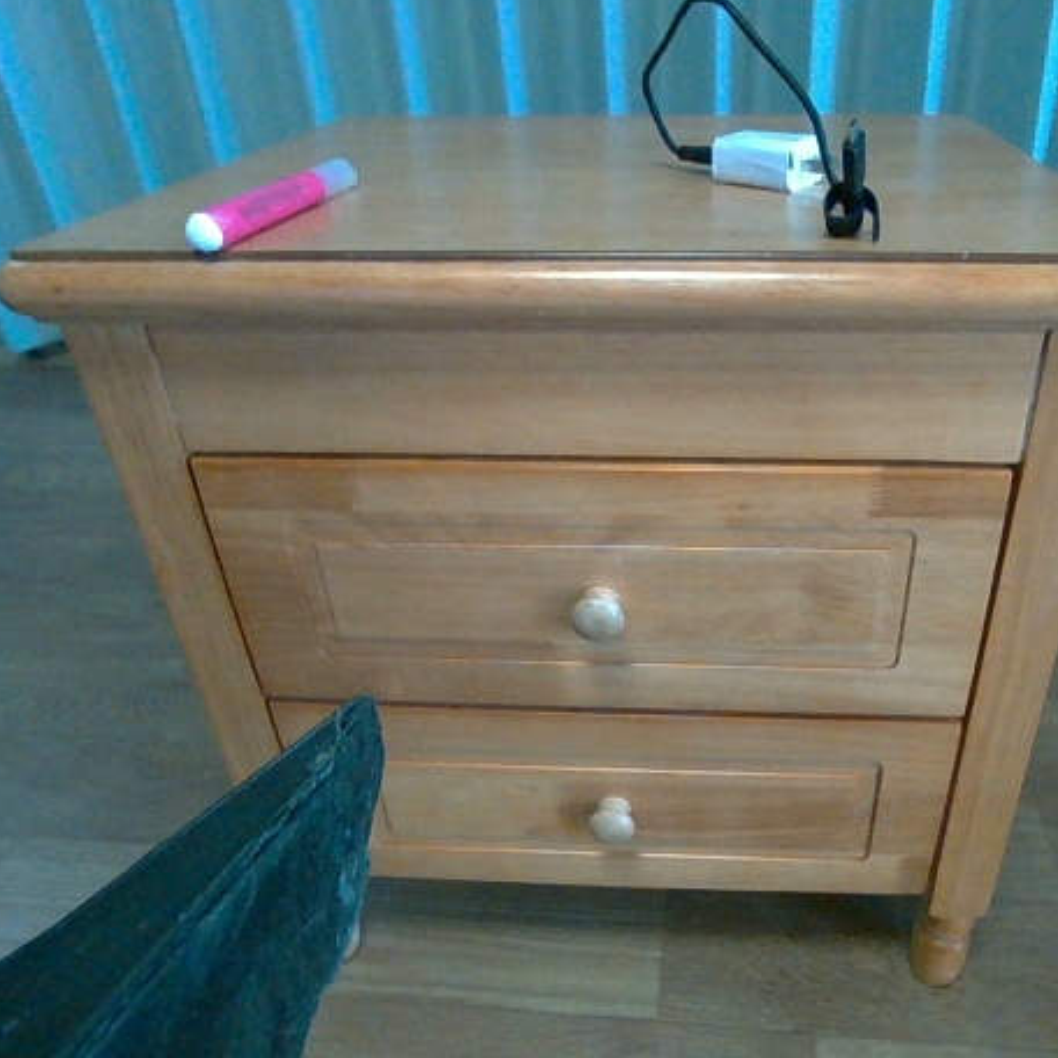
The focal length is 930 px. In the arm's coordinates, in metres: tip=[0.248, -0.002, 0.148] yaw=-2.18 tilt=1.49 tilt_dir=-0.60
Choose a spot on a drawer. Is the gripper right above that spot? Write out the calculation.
Drawer: pixel (390, 604)
Where the gripper would land: below the picture
Offset right in the picture ≈ -0.172 m
Offset up in the picture ≈ 0.307 m
Picture right, in the arm's axes = (cos(yaw), sin(yaw)) = (cos(-2.18), sin(-2.18)) = (-0.572, -0.820)
Picture up, in the arm's axes = (-sin(yaw), cos(yaw)) = (0.820, -0.572)
Move = offset right × picture right + offset up × picture up = -0.172 × (-0.572, -0.820) + 0.307 × (0.820, -0.572) = (0.350, -0.035) m
Target = tip + move = (0.248, -0.002) + (0.350, -0.035) = (0.598, -0.037) m
Distance to move = √(0.350² + (-0.035)²) = 0.352 m
Lined up (within 0.02 m)? 0.352 ≥ 0.02, so no
